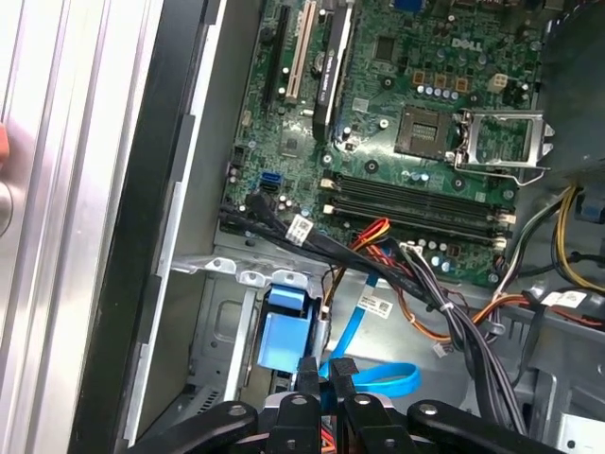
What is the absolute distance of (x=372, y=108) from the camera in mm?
325

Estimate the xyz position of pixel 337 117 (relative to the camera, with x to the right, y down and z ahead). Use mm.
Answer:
(32, -96, 316)

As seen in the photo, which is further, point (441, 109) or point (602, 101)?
point (441, 109)

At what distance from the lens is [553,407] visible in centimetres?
22.4

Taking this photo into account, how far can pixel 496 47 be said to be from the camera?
32.2 cm

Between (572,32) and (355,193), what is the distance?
215 mm

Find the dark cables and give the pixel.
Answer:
(443, 313)

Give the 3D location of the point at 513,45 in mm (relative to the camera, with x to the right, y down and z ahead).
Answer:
(185, -161, 322)

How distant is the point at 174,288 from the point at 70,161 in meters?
0.193

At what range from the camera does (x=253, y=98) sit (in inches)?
12.88

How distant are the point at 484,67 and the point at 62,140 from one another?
0.390 metres

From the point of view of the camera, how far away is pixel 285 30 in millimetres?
324

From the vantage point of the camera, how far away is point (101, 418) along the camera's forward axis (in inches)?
6.52

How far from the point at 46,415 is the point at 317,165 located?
340 mm

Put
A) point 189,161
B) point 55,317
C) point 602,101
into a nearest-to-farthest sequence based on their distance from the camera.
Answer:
1. point 189,161
2. point 602,101
3. point 55,317

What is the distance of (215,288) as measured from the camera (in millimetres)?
337

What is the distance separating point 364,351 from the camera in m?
0.332

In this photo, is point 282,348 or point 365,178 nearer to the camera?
point 282,348

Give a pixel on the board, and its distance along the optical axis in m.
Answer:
[415,122], 0.321 m
